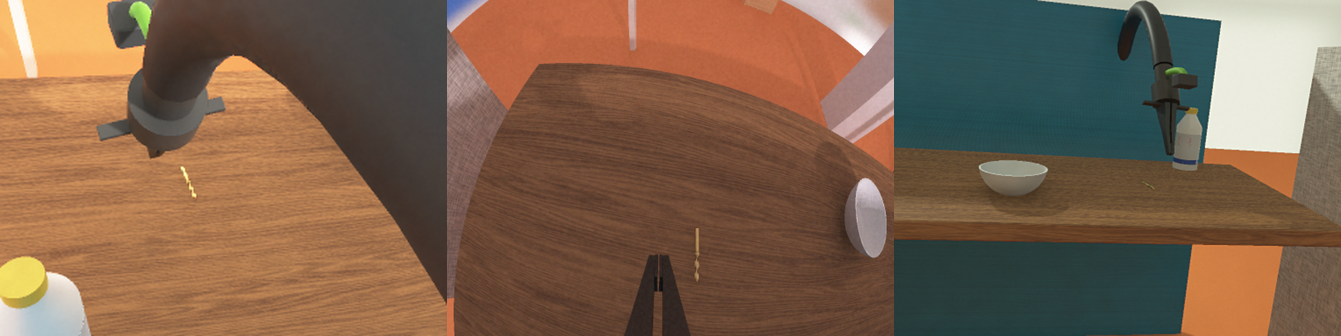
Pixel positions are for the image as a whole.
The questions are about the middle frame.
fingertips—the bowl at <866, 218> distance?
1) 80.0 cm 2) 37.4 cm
2)
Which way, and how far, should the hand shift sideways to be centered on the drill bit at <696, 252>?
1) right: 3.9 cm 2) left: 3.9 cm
1)
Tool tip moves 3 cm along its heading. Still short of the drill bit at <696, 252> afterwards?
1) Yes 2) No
1)
